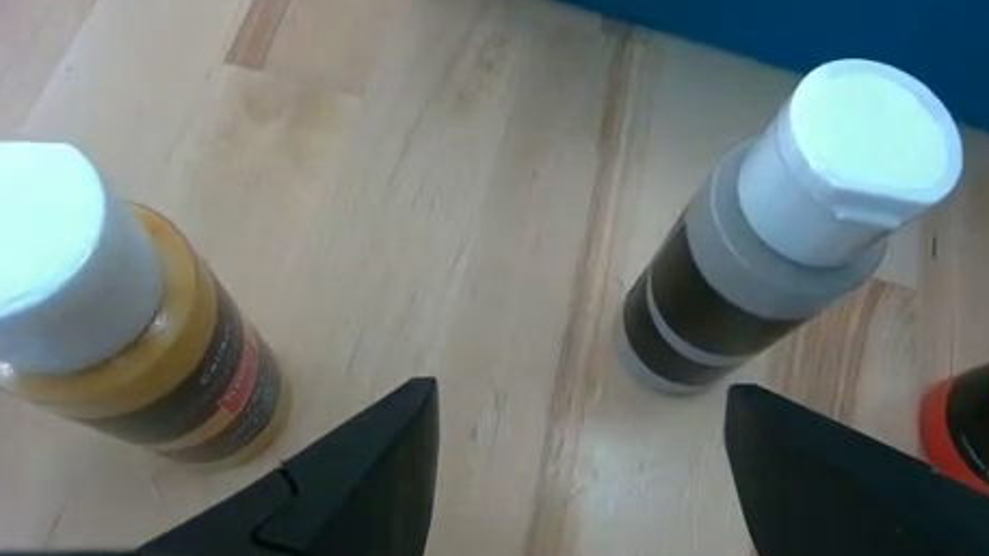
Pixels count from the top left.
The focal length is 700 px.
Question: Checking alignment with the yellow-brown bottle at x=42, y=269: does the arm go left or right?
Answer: Left

